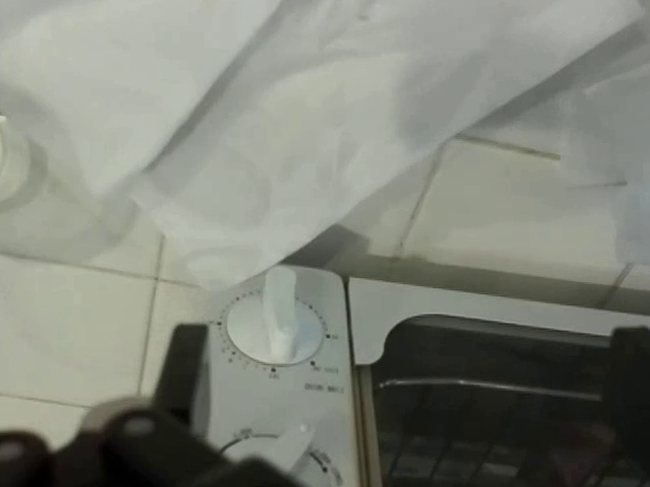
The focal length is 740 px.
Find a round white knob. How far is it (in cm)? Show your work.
Pixel: (275, 329)
Endpoints: (252, 295), (310, 355)
Size in pixels = sqrt((310 - 252)**2 + (355 - 295)**2) = 83 px
True size ~ 3.5 cm
Distance from the camera = focal length * true size / size in pixels = 740 * 3.5 / 83 = 31.2 cm
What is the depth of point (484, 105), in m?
0.29
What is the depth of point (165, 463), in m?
0.11
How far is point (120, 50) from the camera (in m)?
0.29
